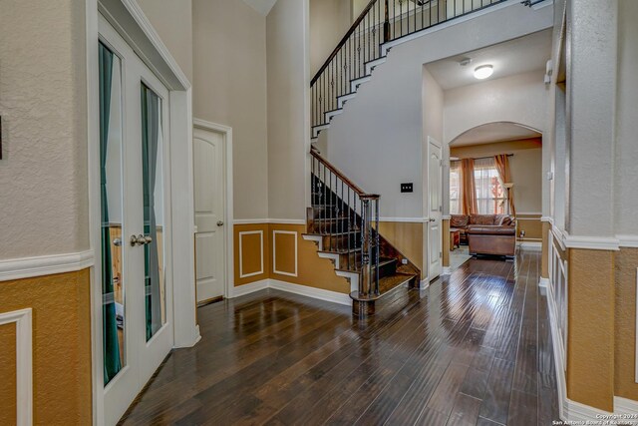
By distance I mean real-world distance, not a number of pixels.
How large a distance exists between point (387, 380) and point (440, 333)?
38.7 inches

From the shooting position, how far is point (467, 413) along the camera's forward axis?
1.62 meters

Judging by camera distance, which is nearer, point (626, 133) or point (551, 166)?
point (626, 133)

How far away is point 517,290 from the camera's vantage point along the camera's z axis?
13.2 feet

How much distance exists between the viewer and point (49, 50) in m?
1.02

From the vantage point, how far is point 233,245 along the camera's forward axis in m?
3.76

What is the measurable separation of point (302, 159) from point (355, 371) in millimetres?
2558

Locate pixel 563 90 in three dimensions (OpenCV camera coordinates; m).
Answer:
(2.46, -1.23, 2.96)

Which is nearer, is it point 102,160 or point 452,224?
point 102,160

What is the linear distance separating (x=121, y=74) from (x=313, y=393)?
86.2 inches

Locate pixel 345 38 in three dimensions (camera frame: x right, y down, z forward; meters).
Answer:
(0.40, -2.67, 4.51)

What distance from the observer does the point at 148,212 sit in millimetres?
2000

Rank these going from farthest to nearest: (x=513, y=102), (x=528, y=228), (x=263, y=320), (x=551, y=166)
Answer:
1. (x=528, y=228)
2. (x=513, y=102)
3. (x=551, y=166)
4. (x=263, y=320)

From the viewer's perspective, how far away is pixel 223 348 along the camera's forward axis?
2.38 metres

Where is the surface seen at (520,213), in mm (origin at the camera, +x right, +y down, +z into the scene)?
(5792, 29, 8453)

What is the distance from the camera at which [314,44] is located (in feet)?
18.8

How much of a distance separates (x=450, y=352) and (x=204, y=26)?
4.20 m

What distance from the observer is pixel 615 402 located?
1.52 m

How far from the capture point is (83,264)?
1104 millimetres

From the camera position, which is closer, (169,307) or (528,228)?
(169,307)

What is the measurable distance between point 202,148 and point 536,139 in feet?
27.2

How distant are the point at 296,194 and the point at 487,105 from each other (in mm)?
3427

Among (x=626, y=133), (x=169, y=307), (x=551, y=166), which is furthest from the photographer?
(x=551, y=166)
